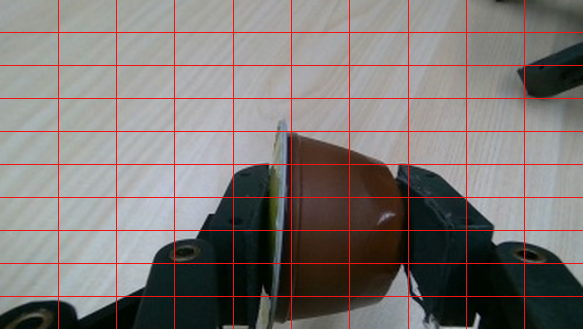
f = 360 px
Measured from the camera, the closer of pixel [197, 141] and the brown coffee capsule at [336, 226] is the brown coffee capsule at [336, 226].
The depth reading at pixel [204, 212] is 0.168 m.
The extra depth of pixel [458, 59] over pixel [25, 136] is 0.039 m.
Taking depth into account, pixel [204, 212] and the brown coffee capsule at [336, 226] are 0.100 m apart.
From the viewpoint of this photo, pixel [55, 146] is 0.188 m away.
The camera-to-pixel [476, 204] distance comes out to 0.172 m.
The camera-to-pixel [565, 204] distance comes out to 0.172 m.
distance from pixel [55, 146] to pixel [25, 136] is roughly 0.019 m
